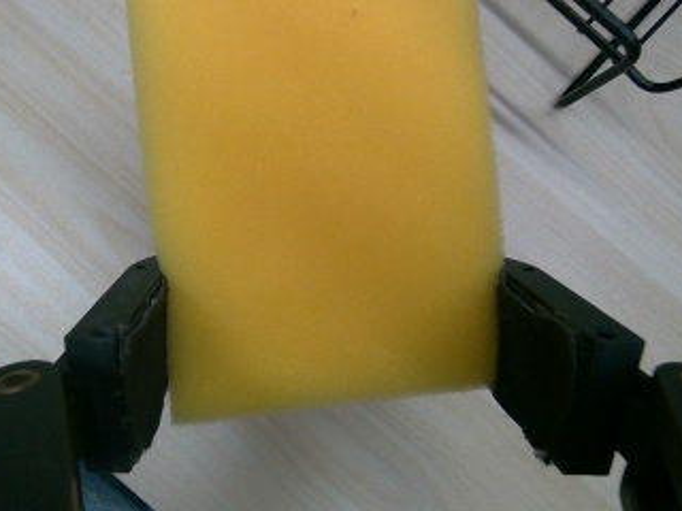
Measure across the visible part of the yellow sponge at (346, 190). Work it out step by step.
Physical size ≈ 6.8 cm
Edge pixels: (151, 212), (492, 175)
Size in the image = √((492 - 151)² + (212 - 175)²) = 343 px
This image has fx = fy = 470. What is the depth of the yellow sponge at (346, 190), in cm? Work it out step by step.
Depth = focal length × physical size / size in the image = 470 × 6.8 / 343 = 9.3 cm
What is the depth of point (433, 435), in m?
0.172
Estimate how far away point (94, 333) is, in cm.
6.8
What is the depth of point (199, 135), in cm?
8.9
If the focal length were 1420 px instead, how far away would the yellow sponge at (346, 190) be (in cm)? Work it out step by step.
Depth = focal length × physical size / size in the image = 1420 × 6.8 / 343 = 28.2 cm
